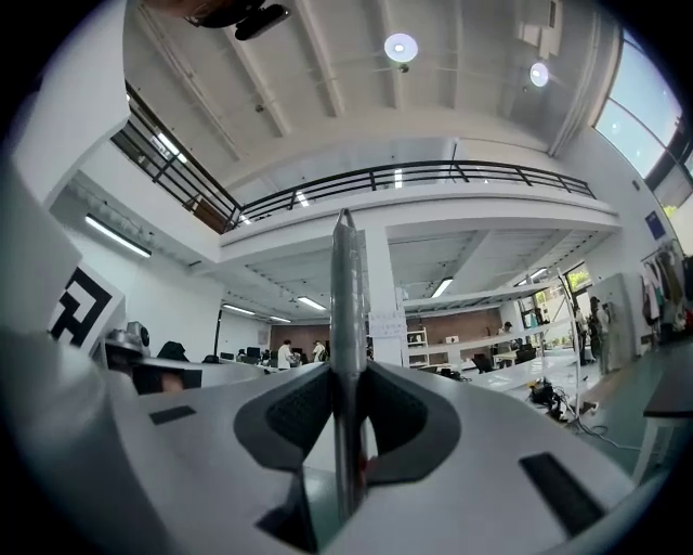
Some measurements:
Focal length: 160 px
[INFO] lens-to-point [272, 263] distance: 2.68 metres
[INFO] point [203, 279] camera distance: 2.76 metres
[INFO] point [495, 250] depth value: 2.43 metres
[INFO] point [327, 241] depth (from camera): 1.80 metres
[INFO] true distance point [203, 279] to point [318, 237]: 3.00 metres
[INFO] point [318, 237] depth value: 1.74 metres
